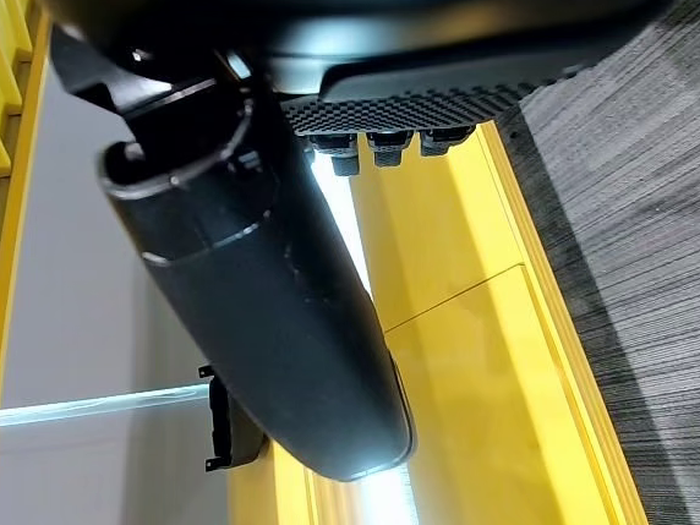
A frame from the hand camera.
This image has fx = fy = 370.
point (643,48) vs point (340,449) nearer	Point (340,449)
point (447,432) observed depth	27.8 inches
range to point (595,392)	20.5 inches
camera range gap point (365,437) over point (328,59)	0.9 inches
point (241,332) depth from viewpoint	2.5 inches
range point (328,59) to point (595,392)	24.5 inches
